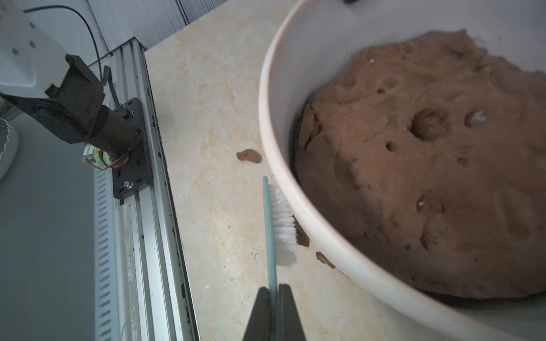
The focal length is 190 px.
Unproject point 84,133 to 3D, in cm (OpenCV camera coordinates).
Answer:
(-26.0, -5.9, 26.8)

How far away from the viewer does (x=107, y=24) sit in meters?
0.478

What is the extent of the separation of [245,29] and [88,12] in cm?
40.0

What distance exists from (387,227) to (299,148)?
74 millimetres

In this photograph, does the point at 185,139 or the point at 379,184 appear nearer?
the point at 379,184

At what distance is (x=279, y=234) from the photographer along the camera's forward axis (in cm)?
10.8

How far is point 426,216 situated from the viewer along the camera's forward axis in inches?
4.23

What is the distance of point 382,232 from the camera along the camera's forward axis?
0.368ft

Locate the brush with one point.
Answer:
(282, 222)

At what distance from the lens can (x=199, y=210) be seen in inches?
11.10

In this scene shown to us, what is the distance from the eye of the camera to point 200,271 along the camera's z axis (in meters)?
0.252

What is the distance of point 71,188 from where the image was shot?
0.361 metres

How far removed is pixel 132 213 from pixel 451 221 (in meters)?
0.383

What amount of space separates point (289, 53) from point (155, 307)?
310 mm

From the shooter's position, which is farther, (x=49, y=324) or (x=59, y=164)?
(x=59, y=164)

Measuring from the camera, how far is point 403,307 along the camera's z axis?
0.066 m

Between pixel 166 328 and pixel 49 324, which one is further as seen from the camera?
pixel 49 324

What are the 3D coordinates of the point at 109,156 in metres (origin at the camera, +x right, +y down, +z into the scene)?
(-0.288, -0.037, 0.343)
